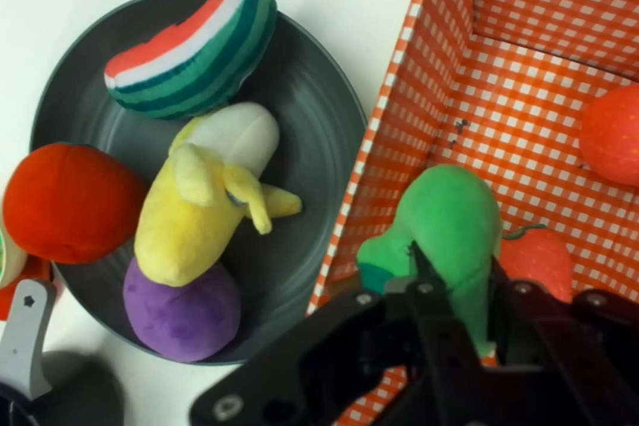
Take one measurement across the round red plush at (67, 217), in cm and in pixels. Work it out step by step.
Real size ≈ 7.7 cm
Edges: (55, 261), (89, 146)
Apparent size = √((89 - 55)² + (261 - 146)²) = 120 px
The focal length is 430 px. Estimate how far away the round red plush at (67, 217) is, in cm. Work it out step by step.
Distance from the camera = focal length × real size / apparent size = 430 × 7.7 / 120 = 27.6 cm
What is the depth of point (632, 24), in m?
0.216
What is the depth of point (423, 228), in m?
0.153
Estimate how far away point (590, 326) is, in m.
0.115
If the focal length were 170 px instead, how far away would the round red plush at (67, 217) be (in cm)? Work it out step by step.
Distance from the camera = focal length × real size / apparent size = 170 × 7.7 / 120 = 10.9 cm
